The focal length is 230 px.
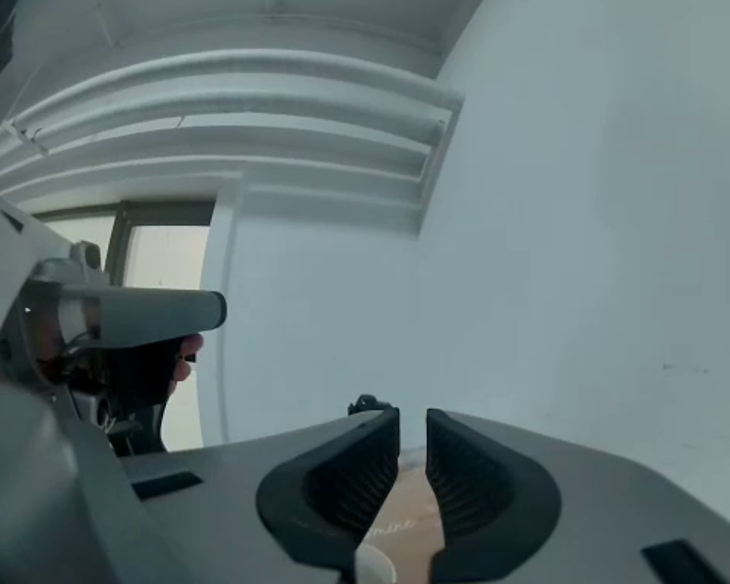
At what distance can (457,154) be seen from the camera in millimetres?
778

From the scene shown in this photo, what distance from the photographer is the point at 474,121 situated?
650 mm

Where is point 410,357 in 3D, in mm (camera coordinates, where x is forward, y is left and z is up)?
(1096, -220, -327)

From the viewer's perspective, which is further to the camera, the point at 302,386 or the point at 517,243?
the point at 302,386

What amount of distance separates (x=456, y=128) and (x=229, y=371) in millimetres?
1491

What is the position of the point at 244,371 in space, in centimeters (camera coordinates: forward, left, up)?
(103.9, 58.2, -37.0)

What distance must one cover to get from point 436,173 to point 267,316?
3.459ft

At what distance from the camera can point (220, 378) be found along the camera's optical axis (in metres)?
0.998

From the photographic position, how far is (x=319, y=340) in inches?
43.28

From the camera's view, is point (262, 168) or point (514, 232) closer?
point (514, 232)

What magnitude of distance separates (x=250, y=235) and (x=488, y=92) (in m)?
1.188

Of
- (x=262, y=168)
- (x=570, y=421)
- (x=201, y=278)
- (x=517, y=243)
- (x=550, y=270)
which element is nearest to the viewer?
(x=570, y=421)

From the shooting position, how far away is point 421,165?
4.014 feet

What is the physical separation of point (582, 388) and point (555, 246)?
0.890 ft

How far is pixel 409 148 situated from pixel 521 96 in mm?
781

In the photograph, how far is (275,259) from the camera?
112.3 centimetres

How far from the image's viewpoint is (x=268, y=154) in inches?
46.60

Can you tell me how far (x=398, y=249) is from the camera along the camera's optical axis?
119.9 cm

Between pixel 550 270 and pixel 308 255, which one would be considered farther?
pixel 308 255

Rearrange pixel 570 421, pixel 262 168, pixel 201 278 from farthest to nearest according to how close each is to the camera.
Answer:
1. pixel 262 168
2. pixel 201 278
3. pixel 570 421

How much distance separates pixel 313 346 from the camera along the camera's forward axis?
1.092 meters

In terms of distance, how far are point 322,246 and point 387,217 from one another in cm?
38.2

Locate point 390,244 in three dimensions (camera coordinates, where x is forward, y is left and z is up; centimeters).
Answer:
(119.7, -13.3, 25.1)
